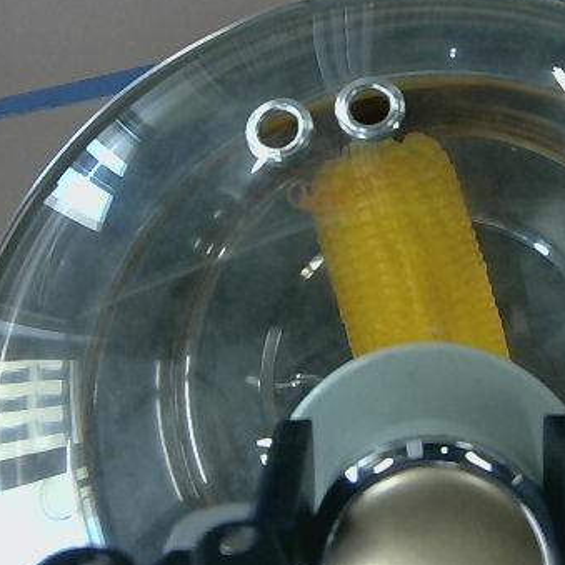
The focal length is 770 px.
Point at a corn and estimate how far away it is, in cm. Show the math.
Pixel: (407, 274)
Endpoints: (333, 280), (474, 235)
Size in the image = √((474 − 333)² + (280 − 235)²) = 148 px
Physical size ≈ 4.8 cm
Distance = focal length × physical size / size in the image = 770 × 4.8 / 148 = 25.0 cm
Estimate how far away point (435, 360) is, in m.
0.171
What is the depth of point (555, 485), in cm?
14.5
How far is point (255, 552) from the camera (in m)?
0.107
